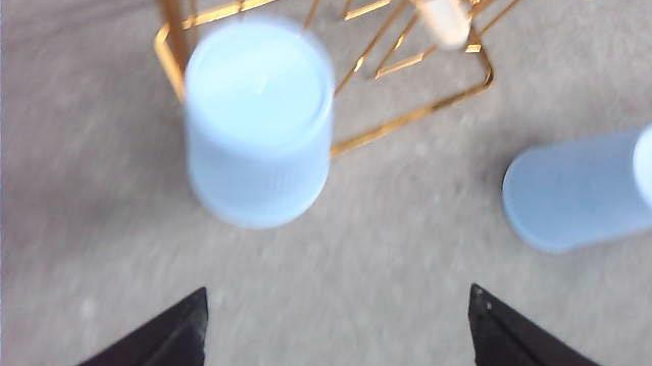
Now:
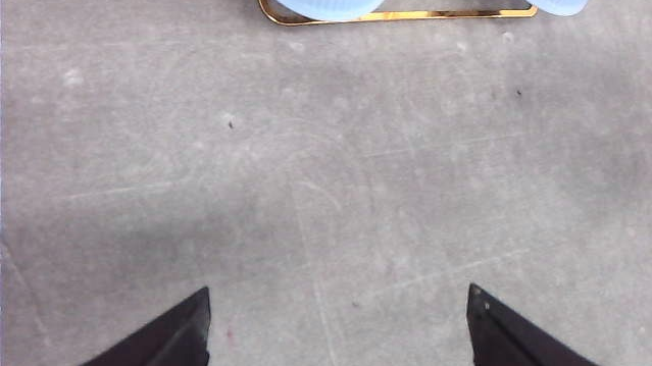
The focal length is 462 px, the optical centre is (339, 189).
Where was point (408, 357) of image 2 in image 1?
out of view
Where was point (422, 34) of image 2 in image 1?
[379, 151]
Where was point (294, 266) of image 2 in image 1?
out of view
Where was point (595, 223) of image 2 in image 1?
[573, 286]
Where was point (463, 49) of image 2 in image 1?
[422, 152]
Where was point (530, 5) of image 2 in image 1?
[486, 75]
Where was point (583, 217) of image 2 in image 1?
[560, 283]
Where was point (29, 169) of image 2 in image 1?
out of view
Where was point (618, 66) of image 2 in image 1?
[589, 107]
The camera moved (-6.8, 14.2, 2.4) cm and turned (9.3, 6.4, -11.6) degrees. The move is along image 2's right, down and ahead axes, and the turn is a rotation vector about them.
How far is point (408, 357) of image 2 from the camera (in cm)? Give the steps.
Match in image 1: out of view, so can't triangulate
Depth by eye ≈ 26.3 cm
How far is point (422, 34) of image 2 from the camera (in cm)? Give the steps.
Match in image 1: (379, 151)
Lens distortion: small
Corrected for the turn = (379, 151) rotated by (-9.3, -6.4, 11.6) degrees = (327, 229)
Shift in y = 229 - 34 = 195 px
Pixels from centre = 229 - 189 = 40 px
Depth = (focal length · move down - pixels from centre · move ahead) / shift = (462 · 14.2 - 40 · 2.4) / 195 = (6560.4 - 96) / 195 = 6464.4 / 195 = 33.2 cm
